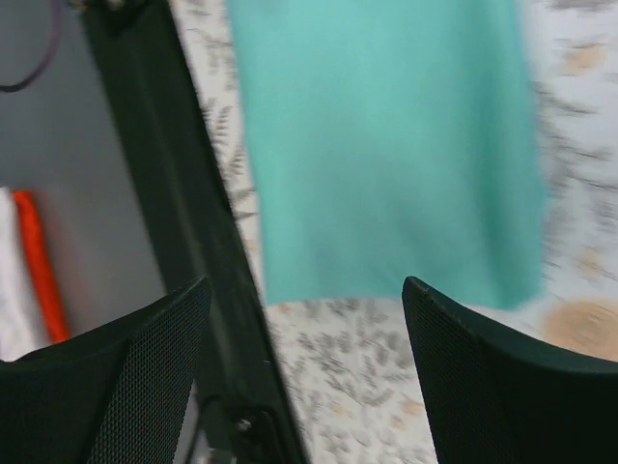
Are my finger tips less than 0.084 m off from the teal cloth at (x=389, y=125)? nope
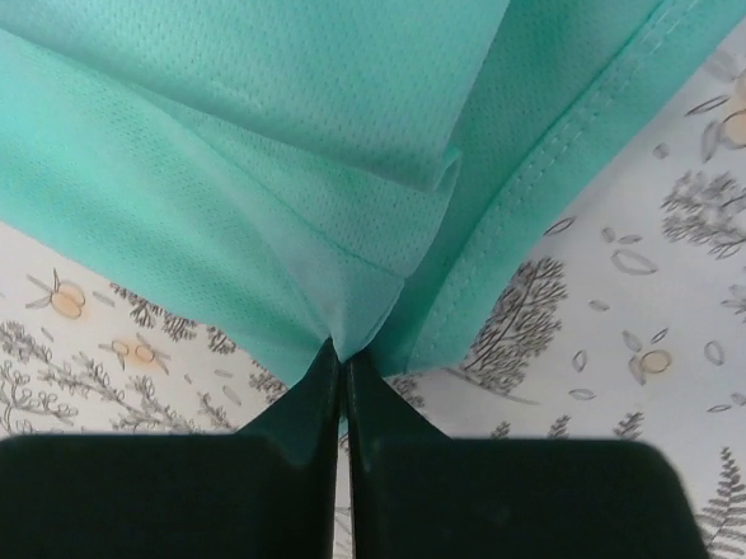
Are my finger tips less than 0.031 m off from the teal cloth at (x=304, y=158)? nope
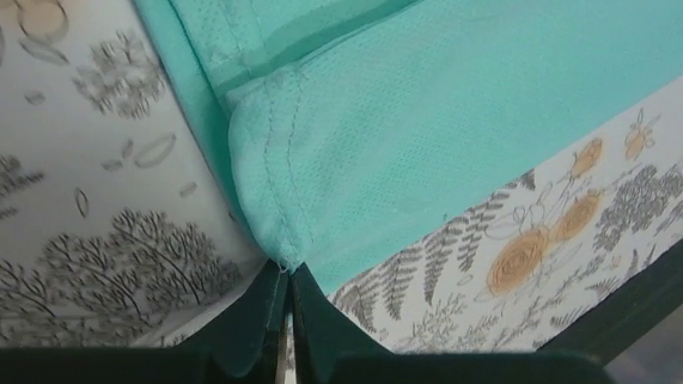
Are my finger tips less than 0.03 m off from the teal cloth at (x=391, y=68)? nope
